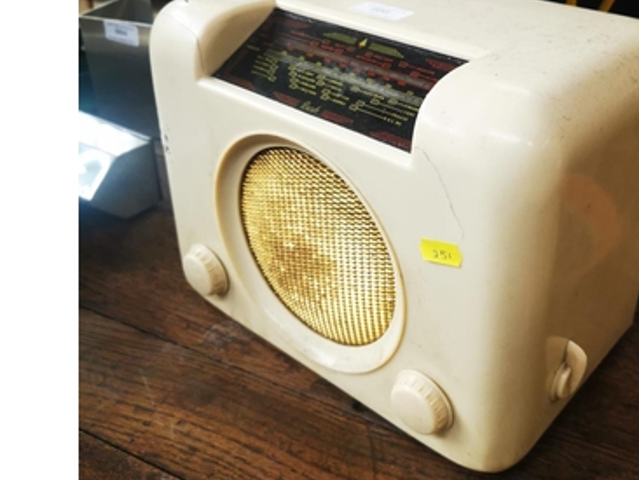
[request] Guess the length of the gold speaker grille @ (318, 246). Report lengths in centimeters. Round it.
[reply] Maybe 16 cm.
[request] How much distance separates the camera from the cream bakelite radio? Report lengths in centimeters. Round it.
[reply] The cream bakelite radio sits about 70 cm away.
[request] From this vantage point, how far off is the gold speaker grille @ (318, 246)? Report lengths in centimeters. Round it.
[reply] About 80 cm from the camera.
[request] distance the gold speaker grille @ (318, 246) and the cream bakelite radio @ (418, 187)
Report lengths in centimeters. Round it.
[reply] ~13 cm
